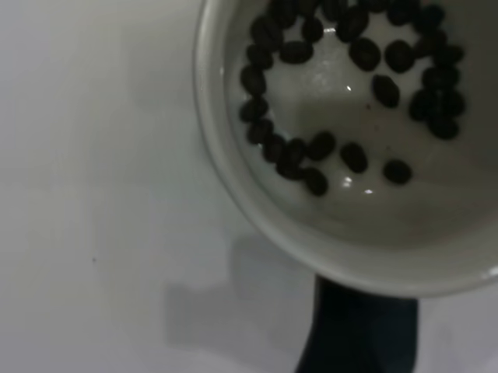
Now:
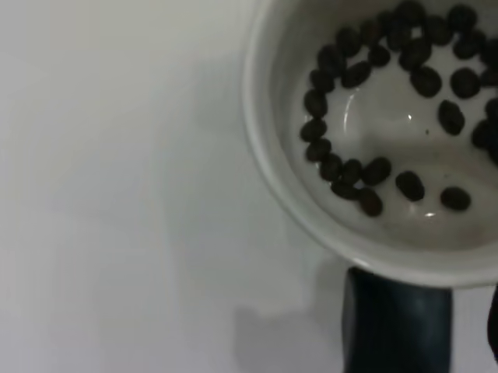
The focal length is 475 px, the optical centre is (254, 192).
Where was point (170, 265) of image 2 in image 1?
out of view
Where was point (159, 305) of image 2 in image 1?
out of view
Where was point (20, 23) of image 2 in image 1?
out of view
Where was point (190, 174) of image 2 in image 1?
out of view
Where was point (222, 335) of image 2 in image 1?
out of view
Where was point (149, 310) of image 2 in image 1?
out of view
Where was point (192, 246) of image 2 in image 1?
out of view
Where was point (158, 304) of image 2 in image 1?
out of view
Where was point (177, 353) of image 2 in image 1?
out of view
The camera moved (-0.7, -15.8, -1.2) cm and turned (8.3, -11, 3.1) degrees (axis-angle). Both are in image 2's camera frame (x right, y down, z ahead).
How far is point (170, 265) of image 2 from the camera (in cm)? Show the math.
Same point in image 1: out of view, so can't triangulate
Estimated depth: about 21.5 cm
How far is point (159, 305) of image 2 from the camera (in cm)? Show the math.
Same point in image 1: out of view, so can't triangulate
Estimated depth: about 21.7 cm
